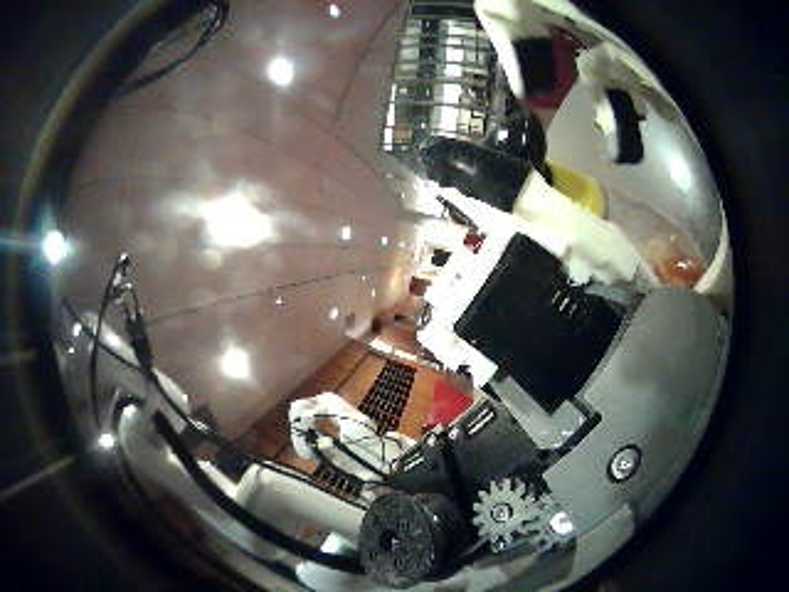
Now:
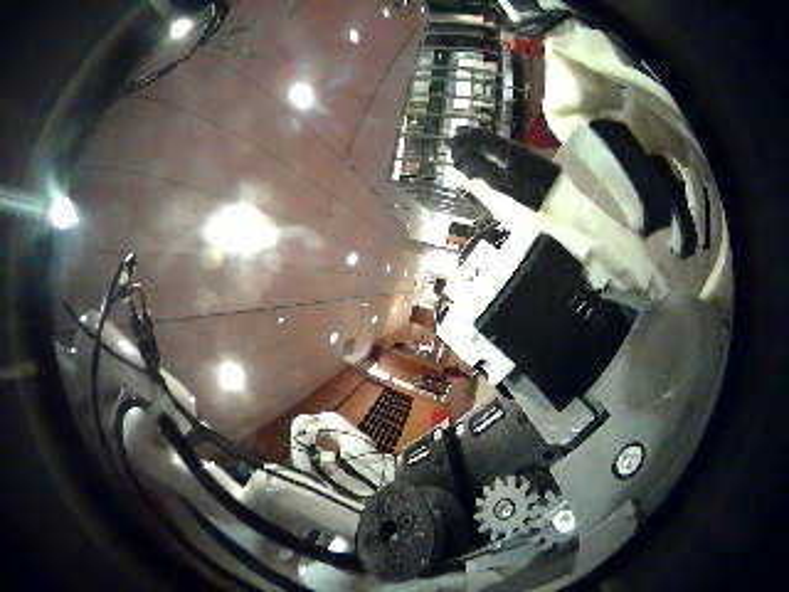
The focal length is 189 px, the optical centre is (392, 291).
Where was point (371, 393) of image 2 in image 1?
[373, 367]
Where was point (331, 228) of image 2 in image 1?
[324, 204]
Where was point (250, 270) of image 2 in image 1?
[247, 256]
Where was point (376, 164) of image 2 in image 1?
[365, 134]
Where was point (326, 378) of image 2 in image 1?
[328, 355]
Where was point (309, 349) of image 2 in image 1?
[309, 328]
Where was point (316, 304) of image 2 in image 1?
[314, 283]
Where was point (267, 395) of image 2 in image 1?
[269, 379]
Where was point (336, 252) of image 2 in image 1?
[331, 229]
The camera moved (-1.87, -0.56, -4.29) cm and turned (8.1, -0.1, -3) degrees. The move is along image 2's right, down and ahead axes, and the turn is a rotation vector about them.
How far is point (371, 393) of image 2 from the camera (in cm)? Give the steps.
In image 1: (373, 367)
Lens distortion: too large to triangulate
Depth by eye ≈ 346.7 cm
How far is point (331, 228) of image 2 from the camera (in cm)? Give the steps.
In image 1: (324, 204)
Lens distortion: too large to triangulate
Depth by eye ≈ 270.8 cm
